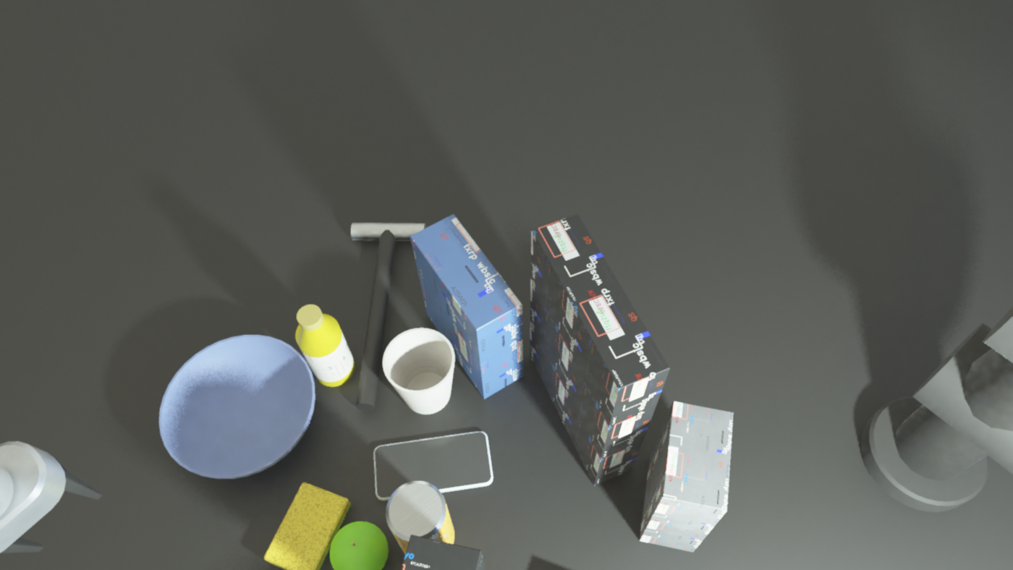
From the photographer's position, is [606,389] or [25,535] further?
[25,535]

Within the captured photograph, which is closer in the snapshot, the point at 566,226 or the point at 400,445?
the point at 566,226

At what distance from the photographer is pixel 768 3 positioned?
1.437 meters

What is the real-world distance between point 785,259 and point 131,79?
3.805 feet

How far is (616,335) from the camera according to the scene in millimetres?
736

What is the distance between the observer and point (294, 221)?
1.186m

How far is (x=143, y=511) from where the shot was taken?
951mm

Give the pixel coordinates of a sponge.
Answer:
[308, 529]

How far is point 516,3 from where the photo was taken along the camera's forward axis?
4.764ft

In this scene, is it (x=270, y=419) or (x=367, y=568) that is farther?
(x=270, y=419)

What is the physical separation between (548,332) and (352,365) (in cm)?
29.7

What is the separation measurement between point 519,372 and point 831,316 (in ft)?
1.487

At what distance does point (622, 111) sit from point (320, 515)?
2.648ft

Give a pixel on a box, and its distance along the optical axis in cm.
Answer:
[470,304], 87.4 cm

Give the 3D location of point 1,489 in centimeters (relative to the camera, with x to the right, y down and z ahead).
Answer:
(-37.5, 15.2, 56.4)

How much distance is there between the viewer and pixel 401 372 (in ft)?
3.286

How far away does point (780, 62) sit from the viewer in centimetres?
135.2

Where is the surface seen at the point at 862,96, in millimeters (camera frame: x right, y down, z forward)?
(610, -324, 1304)

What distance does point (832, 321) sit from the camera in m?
1.074
